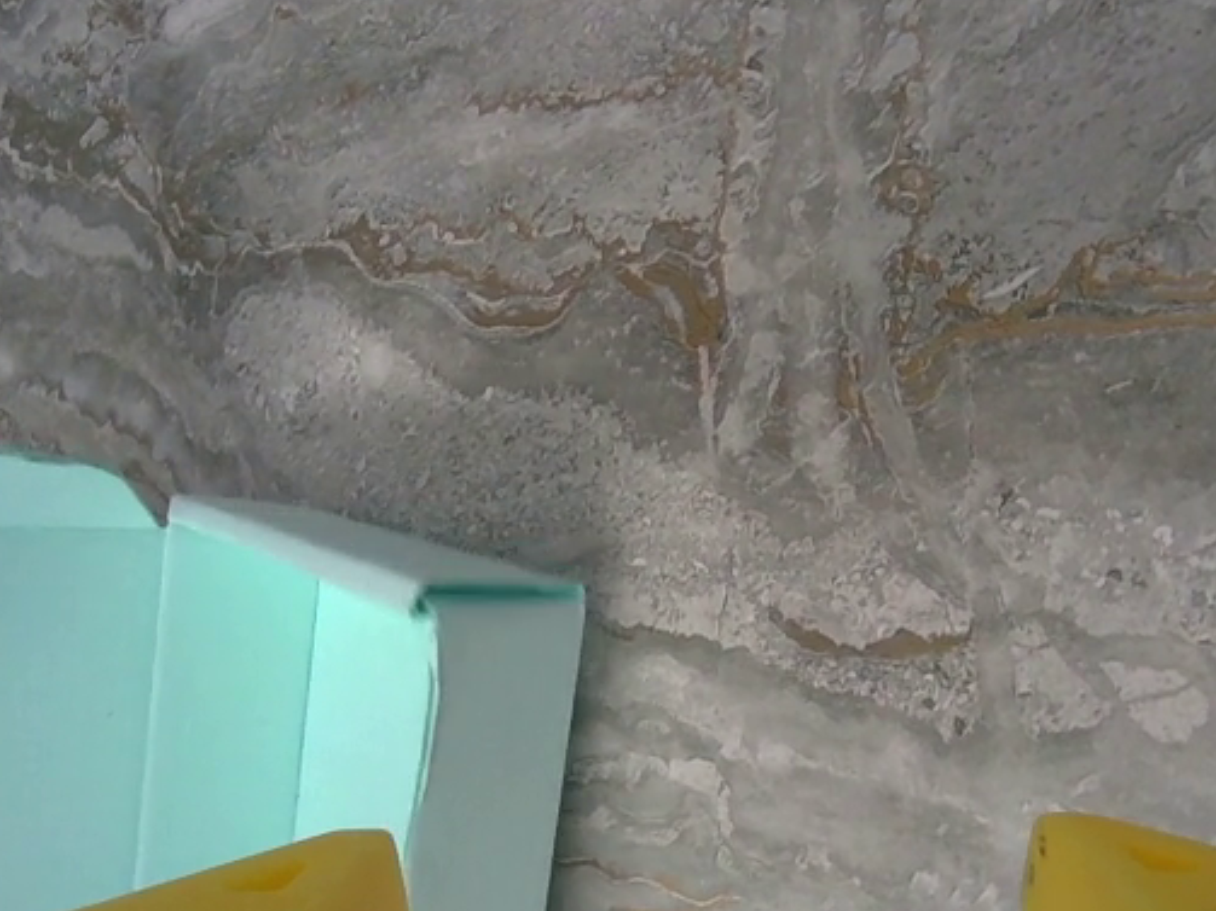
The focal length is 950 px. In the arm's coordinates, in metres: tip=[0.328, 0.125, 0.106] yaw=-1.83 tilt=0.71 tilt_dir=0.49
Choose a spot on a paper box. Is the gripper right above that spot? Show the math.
Paper box: at (228, 682)
Spot straight below the gripper: (964, 719)
Gap right in the picture ≈ -0.181 m
Gap up in the picture ≈ 0.002 m
Picture right, in the arm's axes = (cos(yaw), sin(yaw)) = (cos(-1.83), sin(-1.83)) = (-0.256, -0.967)
Picture up, in the arm's axes = (-sin(yaw), cos(yaw)) = (0.967, -0.256)
Move = gap right × picture right + gap up × picture up = -0.181 × (-0.256, -0.967) + 0.002 × (0.967, -0.256) = (0.048, 0.175) m
New position = tip + move = (0.328, 0.125) + (0.048, 0.175) = (0.376, 0.300) m
Distance to move = √(0.048² + 0.175²) = 0.181 m
Lined up (within 0.02 m)? 0.181 ≥ 0.02, so no
